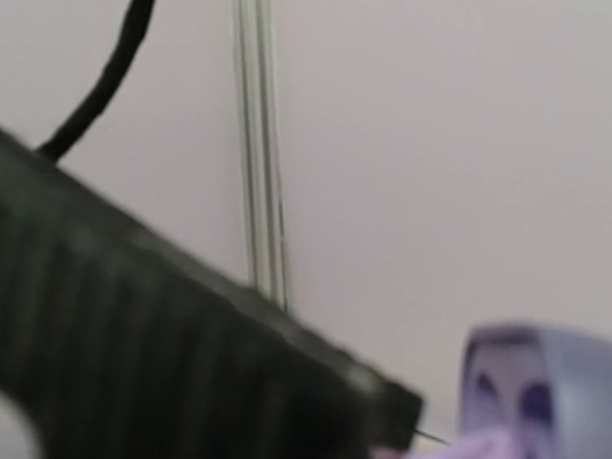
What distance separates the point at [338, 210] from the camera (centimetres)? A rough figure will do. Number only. 89
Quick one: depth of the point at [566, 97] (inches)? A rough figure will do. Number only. 26
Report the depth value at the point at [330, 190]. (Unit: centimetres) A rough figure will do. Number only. 89
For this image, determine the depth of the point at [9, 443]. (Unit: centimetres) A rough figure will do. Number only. 78
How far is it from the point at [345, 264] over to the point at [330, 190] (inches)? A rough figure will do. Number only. 3
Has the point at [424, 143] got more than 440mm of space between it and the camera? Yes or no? yes
